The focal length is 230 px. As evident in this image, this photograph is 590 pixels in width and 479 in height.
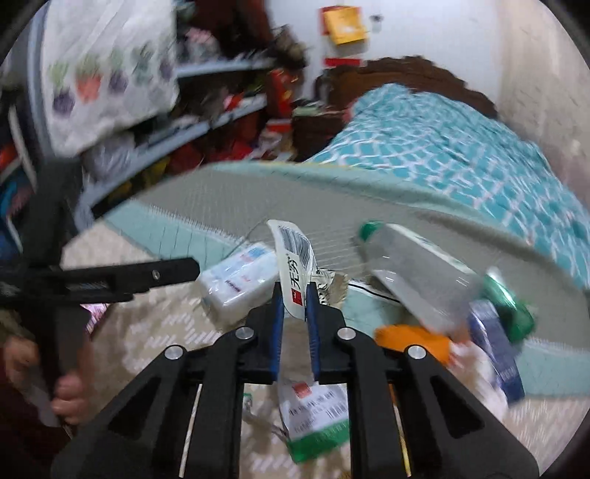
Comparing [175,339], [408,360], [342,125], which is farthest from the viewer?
[342,125]

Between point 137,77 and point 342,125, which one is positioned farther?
point 342,125

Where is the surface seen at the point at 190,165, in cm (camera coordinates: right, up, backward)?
(-61.2, 42.0, -119.3)

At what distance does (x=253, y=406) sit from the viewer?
6.12 inches

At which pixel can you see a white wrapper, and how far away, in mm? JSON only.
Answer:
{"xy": [295, 258], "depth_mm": 131}

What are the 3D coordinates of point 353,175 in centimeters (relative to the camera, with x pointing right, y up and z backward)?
(12.9, 13.5, -47.2)

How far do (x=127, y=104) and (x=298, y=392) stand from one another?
3.368 feet

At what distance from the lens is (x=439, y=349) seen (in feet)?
0.480

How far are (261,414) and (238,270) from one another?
14.5cm

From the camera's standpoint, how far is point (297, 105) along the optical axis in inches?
70.79

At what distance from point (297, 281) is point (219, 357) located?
2.54 inches

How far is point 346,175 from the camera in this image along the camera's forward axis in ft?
1.571

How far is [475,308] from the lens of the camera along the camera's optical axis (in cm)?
16.6

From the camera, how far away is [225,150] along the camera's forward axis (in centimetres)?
146.2

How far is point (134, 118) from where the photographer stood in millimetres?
660

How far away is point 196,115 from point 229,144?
1.259 feet

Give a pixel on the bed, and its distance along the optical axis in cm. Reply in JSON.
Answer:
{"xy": [155, 328], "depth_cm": 21.0}

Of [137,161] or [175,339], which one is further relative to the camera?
[137,161]

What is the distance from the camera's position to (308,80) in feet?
6.036
